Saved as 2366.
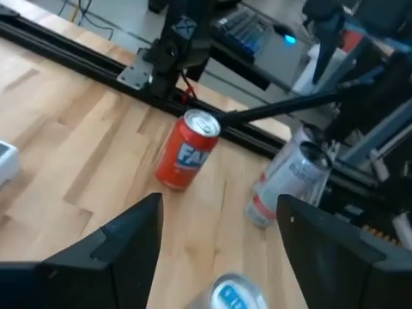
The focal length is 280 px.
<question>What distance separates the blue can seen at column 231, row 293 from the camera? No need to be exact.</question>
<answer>About 0.22 metres from the camera.</answer>
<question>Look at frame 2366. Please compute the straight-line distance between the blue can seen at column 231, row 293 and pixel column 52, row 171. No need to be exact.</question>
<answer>It's about 0.29 metres.</answer>
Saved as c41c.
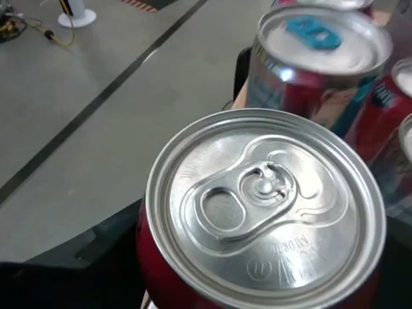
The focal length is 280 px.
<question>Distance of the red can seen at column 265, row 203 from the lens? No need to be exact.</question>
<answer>Its depth is about 0.08 metres.</answer>
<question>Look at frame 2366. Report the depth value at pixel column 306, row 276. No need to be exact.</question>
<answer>Its depth is about 0.08 metres.</answer>
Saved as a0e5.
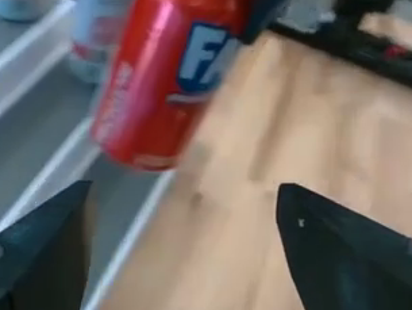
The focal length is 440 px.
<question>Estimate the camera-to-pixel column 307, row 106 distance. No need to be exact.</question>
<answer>Looks like 0.58 metres.</answer>
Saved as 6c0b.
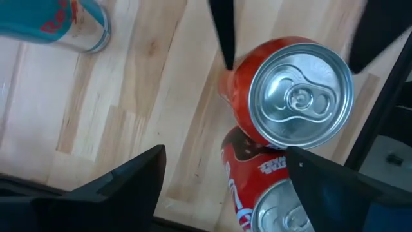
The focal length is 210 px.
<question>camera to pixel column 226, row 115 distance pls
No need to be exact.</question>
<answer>The depth is 0.23 metres.</answer>
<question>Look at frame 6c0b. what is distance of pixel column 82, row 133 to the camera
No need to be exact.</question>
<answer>Close to 0.23 metres.</answer>
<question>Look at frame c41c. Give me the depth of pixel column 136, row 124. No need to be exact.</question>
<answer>Somewhere near 1.59 metres.</answer>
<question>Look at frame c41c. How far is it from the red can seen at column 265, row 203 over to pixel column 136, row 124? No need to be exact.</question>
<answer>My estimate is 1.58 metres.</answer>
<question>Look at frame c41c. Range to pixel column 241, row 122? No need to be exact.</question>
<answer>It's roughly 0.09 metres from the lens.</answer>
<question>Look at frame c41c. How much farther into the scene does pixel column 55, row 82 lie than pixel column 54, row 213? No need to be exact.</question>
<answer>The gap is 0.57 metres.</answer>
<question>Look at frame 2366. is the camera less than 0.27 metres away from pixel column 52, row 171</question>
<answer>No</answer>
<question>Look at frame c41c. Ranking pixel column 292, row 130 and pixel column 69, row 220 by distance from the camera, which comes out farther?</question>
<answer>I think pixel column 69, row 220.</answer>
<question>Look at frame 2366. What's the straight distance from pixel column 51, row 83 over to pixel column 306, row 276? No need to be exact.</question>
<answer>It comes to 0.53 metres.</answer>
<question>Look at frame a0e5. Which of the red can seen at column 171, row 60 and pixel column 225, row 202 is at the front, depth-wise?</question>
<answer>It looks like the red can seen at column 171, row 60 is nearer.</answer>
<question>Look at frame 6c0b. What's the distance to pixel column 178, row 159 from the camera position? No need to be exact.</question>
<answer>It's 0.24 metres away.</answer>
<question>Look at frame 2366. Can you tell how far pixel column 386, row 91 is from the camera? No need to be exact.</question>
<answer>Close to 0.49 metres.</answer>
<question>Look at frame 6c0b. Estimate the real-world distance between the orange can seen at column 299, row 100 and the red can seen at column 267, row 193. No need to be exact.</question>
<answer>About 0.05 metres, straight-line.</answer>
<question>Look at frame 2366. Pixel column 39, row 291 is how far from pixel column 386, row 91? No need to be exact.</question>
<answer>About 0.58 metres apart.</answer>
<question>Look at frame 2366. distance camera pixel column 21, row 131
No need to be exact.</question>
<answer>About 0.39 metres from the camera.</answer>
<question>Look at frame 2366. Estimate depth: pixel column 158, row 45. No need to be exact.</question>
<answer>I'd say 0.50 metres.</answer>
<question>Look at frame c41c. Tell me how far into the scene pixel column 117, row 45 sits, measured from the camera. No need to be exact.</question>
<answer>Its depth is about 2.10 metres.</answer>
